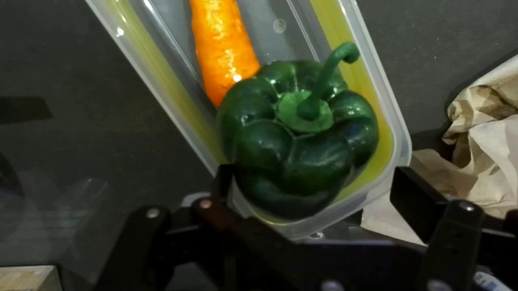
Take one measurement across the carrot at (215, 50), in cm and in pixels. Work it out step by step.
Actual span ≈ 3.4 cm
Edge pixels: (196, 55), (250, 42)
Apparent span = √((250 − 196)² + (55 − 42)²) = 56 px
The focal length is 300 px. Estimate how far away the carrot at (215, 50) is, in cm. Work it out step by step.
Depth = focal length × actual span / apparent span = 300 × 3.4 / 56 = 18.2 cm
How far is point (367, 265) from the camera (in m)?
0.09
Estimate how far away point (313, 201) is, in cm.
13.2
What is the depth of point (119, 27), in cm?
20.5
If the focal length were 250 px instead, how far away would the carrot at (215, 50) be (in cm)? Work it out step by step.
Depth = focal length × actual span / apparent span = 250 × 3.4 / 56 = 15.2 cm
